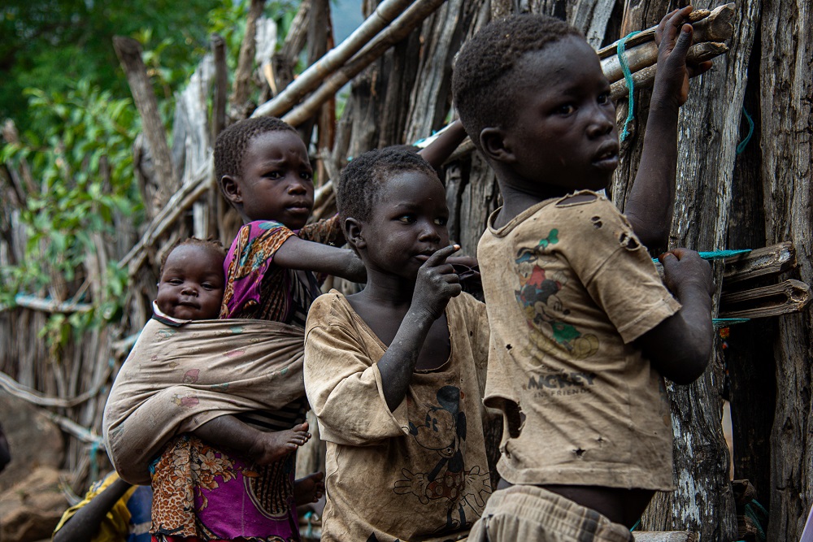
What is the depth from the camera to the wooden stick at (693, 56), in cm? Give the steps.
Edges: (611, 94), (725, 42)
True size across the view: about 35.2 cm
Size in the image = sqrt((725 - 611)^2 + (94 - 42)^2) = 125 px
Focal length: about 760 px
Distance = focal length * true size / size in the image = 760 * 35.2 / 125 = 214.0 cm
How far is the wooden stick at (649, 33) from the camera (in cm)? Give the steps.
Edges: (599, 49), (734, 8)
True size across the view: about 34.2 cm
Size in the image = sqrt((734 - 599)^2 + (49 - 8)^2) = 141 px
Distance = focal length * true size / size in the image = 760 * 34.2 / 141 = 184.3 cm
